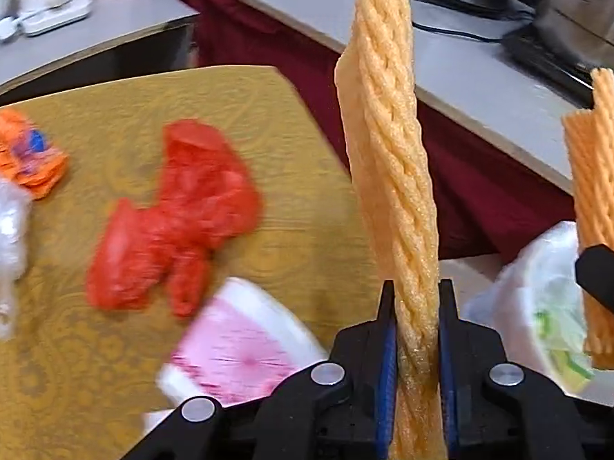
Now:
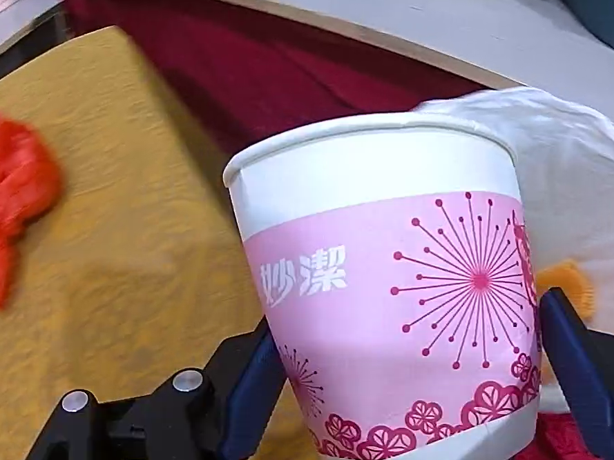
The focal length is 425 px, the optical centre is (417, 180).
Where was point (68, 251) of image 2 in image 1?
[266, 280]
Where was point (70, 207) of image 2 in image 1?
[263, 238]
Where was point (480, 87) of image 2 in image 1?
hidden
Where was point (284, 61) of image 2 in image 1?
hidden
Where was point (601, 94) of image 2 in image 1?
out of view
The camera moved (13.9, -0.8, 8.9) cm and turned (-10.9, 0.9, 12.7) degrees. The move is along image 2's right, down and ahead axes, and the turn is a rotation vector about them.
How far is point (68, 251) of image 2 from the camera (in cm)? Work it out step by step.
In image 1: (266, 280)
Lens distortion: too large to triangulate
Depth ≈ 21.9 cm
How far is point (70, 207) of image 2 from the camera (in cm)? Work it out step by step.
In image 1: (263, 238)
Lens distortion: too large to triangulate
Depth ≈ 24.0 cm
